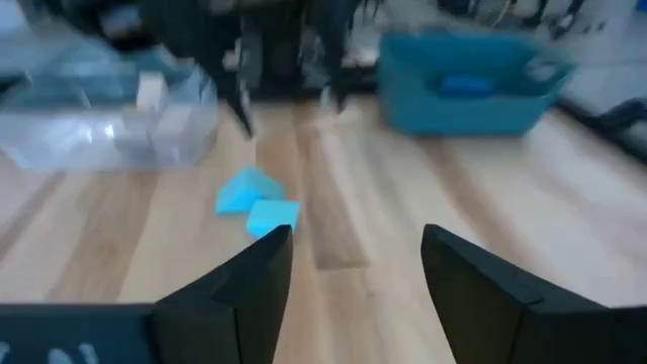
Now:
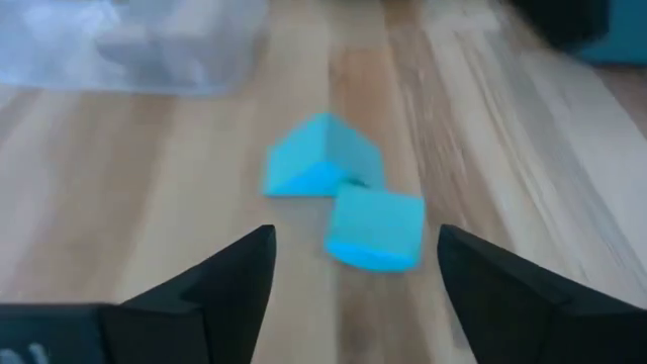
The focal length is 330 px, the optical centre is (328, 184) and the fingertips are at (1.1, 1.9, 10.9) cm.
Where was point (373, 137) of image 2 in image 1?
[280, 181]
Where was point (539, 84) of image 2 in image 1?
[379, 148]
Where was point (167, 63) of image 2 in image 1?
[156, 149]
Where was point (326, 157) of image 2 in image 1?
[247, 188]
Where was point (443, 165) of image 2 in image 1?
[319, 196]
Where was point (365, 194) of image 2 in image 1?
[268, 203]
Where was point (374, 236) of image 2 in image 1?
[273, 221]
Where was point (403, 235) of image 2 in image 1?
[288, 221]
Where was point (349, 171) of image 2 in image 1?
[262, 194]
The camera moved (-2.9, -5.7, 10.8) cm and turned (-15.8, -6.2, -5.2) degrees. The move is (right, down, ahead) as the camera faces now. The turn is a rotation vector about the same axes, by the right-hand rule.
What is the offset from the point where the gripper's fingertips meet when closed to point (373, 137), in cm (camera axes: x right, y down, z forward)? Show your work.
Same point in image 1: (280, 181)
Lens distortion: small
With the camera's turn undone = (280, 181) rotated by (15.8, 6.2, 5.2) degrees = (320, 85)
Disparity in x = 320 - 373 = -53 px
Pixels from centre = 320 - 328 = -8 px
Depth = (focal length * move right - pixels from centre * move ahead) / disparity = (330 * (-2.9) - (-8) * 10.8) / (-53) = (-957 - (-86.4)) / (-53) = -870.6 / (-53) = 16.4 cm
Right of the camera = (x - centre x) * depth / focal length = (373 - 328) * 16.4 / 330 = 2.2 cm
Down from the camera = (y - centre y) * depth / focal length = (137 - 184) * 16.4 / 330 = -2.3 cm
From the fingertips = (right, down, depth) - fingertips = (2.2, -2.3, 16.4) - (1.1, 1.9, 10.9) = (1.1, -4.2, 5.5) cm
Is that point where the fingertips would close? no
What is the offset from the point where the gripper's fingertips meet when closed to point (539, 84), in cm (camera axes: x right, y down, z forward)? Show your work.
Same point in image 1: (379, 148)
Lens distortion: small
With the camera's turn undone = (379, 148) rotated by (15.8, 6.2, 5.2) degrees = (429, 56)
Disparity in x = 429 - 539 = -110 px
Pixels from centre = 429 - 328 = 101 px
Depth = (focal length * move right - pixels from centre * move ahead) / disparity = (330 * (-2.9) - 101 * 10.8) / (-110) = (-957 - 1090.8) / (-110) = -2047.8 / (-110) = 18.6 cm
Right of the camera = (x - centre x) * depth / focal length = (539 - 328) * 18.6 / 330 = 11.9 cm
Down from the camera = (y - centre y) * depth / focal length = (84 - 184) * 18.6 / 330 = -5.6 cm
From the fingertips = (right, down, depth) - fingertips = (11.9, -5.6, 18.6) - (1.1, 1.9, 10.9) = (10.8, -7.5, 7.7) cm
Is that point where the fingertips would close? no
